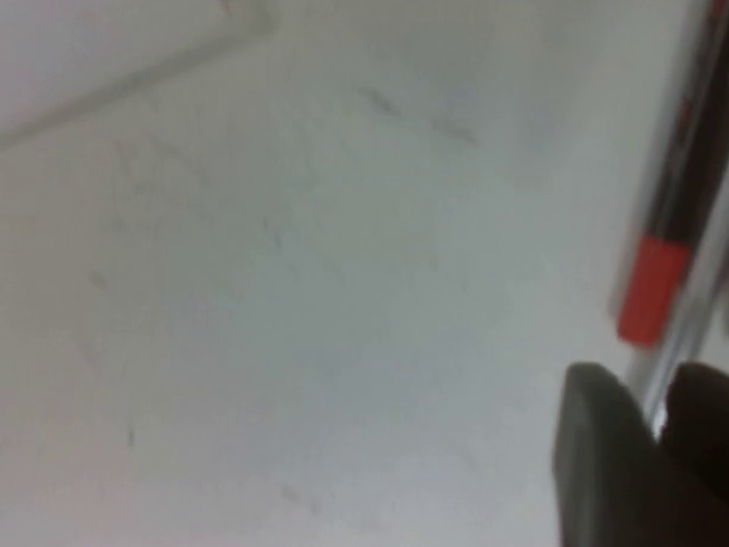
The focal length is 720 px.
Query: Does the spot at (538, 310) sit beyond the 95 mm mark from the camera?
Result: yes
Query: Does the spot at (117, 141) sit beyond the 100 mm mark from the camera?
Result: yes
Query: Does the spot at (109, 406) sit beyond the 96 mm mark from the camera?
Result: yes
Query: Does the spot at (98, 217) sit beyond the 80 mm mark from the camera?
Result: yes
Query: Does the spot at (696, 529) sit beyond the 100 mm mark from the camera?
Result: no
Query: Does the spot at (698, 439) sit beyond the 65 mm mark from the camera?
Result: yes
